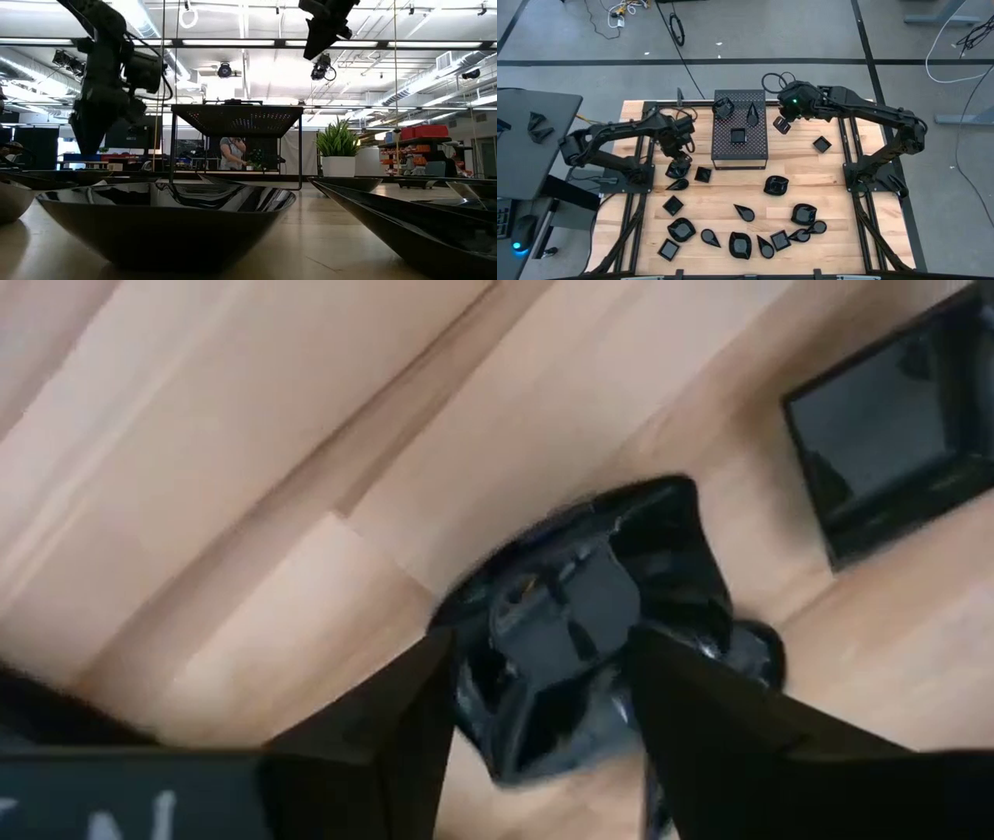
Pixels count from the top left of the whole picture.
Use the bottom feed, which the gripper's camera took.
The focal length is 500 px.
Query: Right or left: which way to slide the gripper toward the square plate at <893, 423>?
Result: right
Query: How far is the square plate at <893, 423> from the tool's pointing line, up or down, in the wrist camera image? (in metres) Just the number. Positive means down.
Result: -0.045
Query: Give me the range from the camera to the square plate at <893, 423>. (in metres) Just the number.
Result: 0.143
